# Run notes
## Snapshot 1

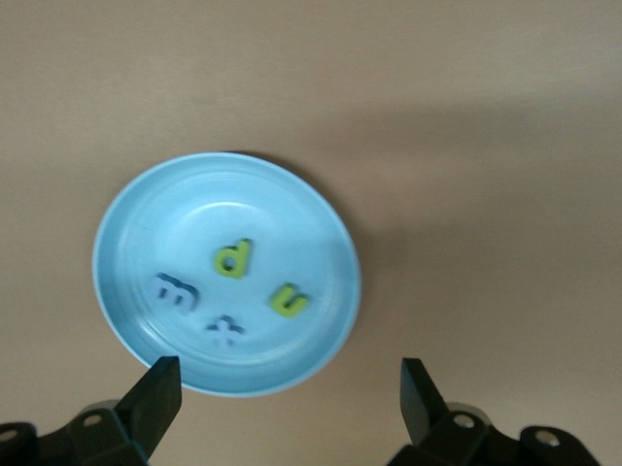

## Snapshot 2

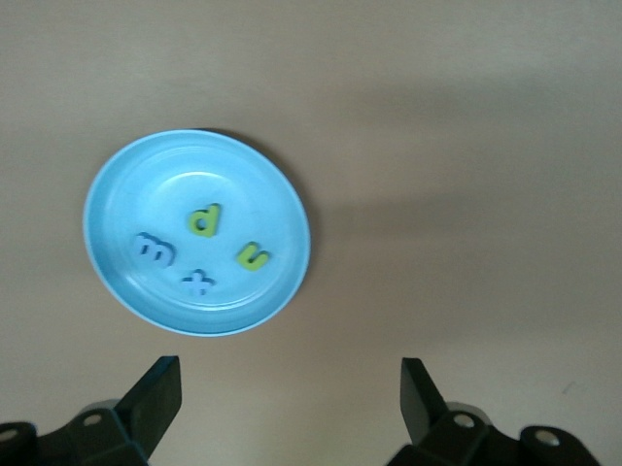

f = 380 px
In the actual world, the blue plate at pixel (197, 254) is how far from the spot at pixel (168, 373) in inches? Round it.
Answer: 9 in
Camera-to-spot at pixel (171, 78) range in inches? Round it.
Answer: 12 in
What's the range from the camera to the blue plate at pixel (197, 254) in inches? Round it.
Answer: 14 in
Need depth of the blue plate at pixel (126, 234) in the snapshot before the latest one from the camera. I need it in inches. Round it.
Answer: 11 in
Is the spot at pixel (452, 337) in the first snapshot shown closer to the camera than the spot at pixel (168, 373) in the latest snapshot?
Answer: No
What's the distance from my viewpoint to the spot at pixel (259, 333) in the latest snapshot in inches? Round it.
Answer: 16 in
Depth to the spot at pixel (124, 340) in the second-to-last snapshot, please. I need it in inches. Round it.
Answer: 12 in
